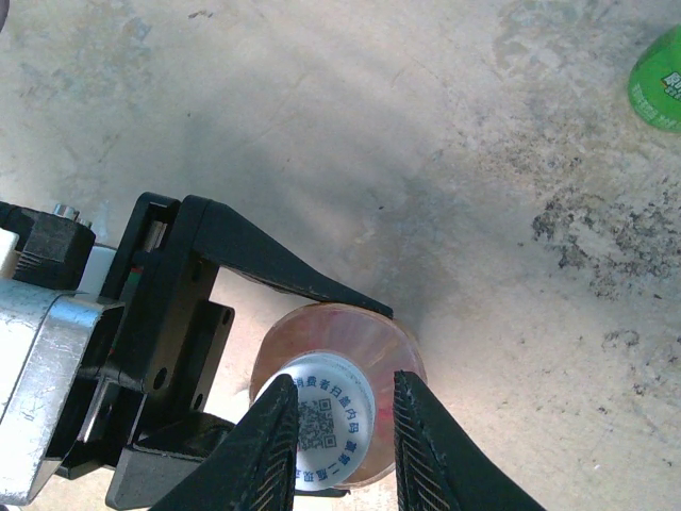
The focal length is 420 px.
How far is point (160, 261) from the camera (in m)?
0.145
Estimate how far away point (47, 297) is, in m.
0.086
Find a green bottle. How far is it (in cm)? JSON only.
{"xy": [655, 75], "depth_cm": 26.4}
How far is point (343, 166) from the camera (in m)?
0.313
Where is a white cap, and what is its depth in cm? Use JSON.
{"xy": [336, 404], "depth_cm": 10.6}
